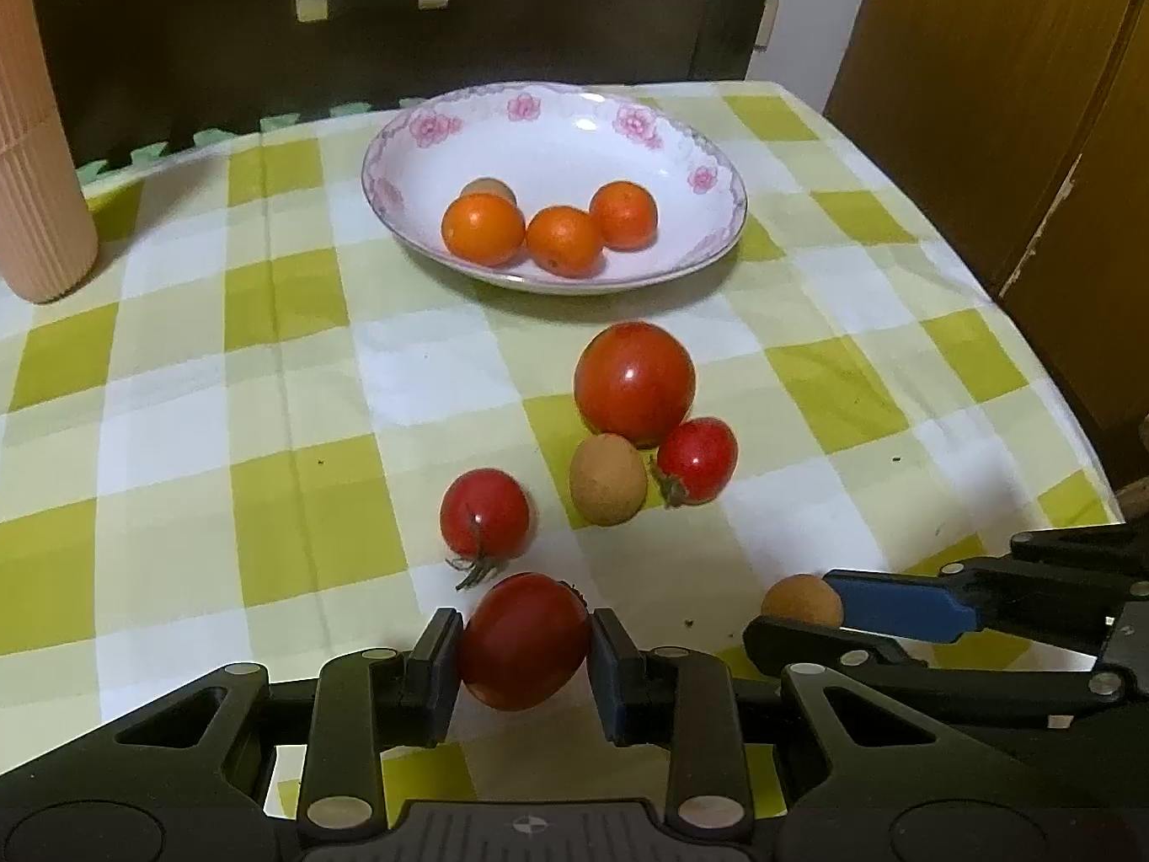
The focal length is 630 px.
closer one (the flowered white plate seen at x=446, y=122, the small tomato seen at x=697, y=460): small tomato
the stem seen at x=476, y=564 vs the red tomato seen at x=523, y=640 nearer: red tomato
width across the large tomato seen at x=633, y=382 (inches): 1.7
the large tomato seen at x=633, y=382 z-depth (inches): 8.2
the brown fruit seen at x=489, y=188 z-depth (inches): 10.5
the red tomato seen at x=523, y=640 width (inches): 1.1
